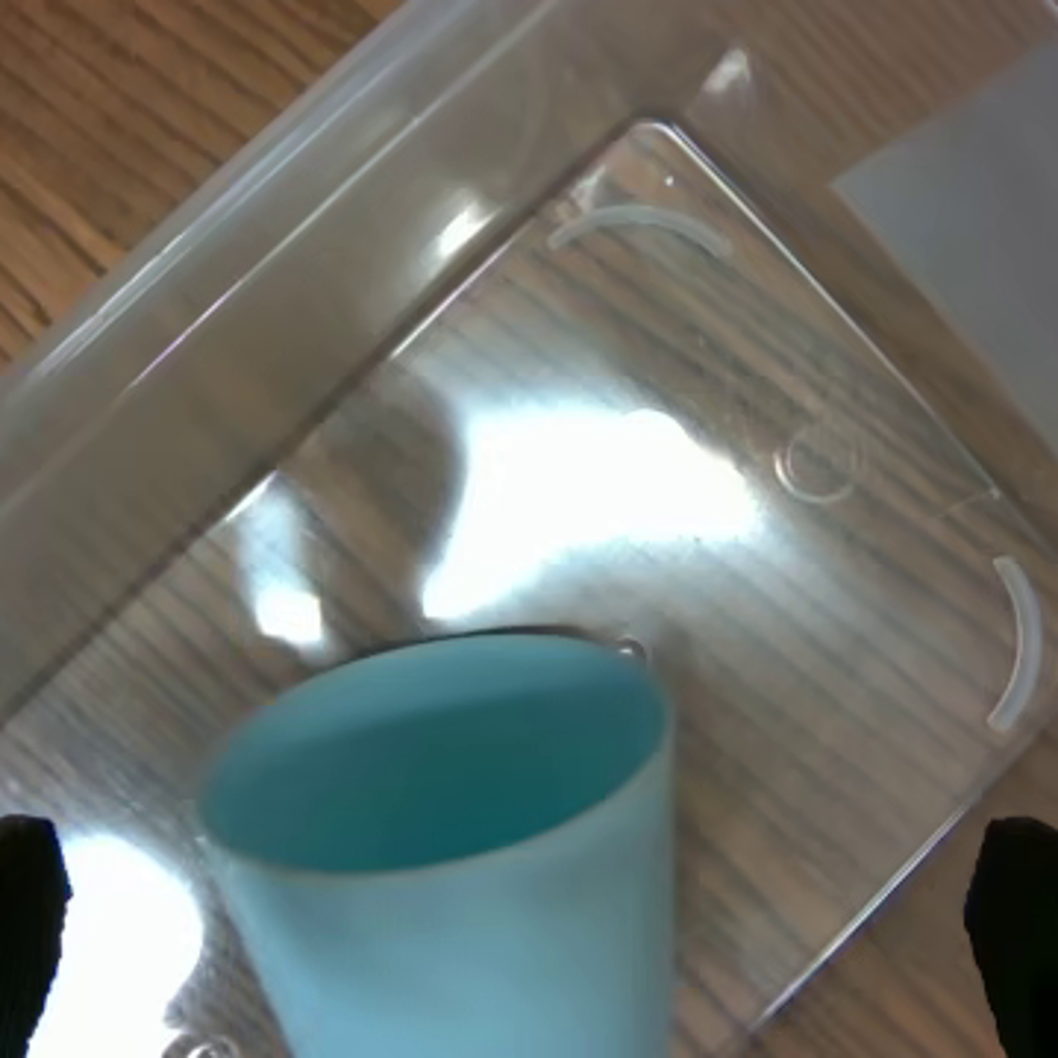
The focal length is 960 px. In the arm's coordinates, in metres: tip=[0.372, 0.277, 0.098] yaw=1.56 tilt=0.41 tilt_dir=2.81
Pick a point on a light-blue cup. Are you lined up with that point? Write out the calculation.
Light-blue cup: pixel (501, 721)
Going straight down, the gripper lands at: (436, 675)
Offset right in the picture ≈ 0.012 m
Offset up in the picture ≈ -0.009 m
Picture right, in the arm's axes = (cos(yaw), sin(yaw)) = (cos(1.56), sin(1.56)) = (0.011, 1.000)
Picture up, in the arm's axes = (-sin(yaw), cos(yaw)) = (-1.000, 0.011)
Move = offset right * picture right + offset up * picture up = 0.012 * (0.011, 1.000) + (-0.009) * (-1.000, 0.011) = (0.009, 0.012) m
Goal = tip + move = (0.372, 0.277) + (0.009, 0.012) = (0.381, 0.289) m
Length of the move = sqrt(0.009^2 + 0.012^2) = 0.015 m
Lined up (within 0.02 m)? 0.015 < 0.02, so yes
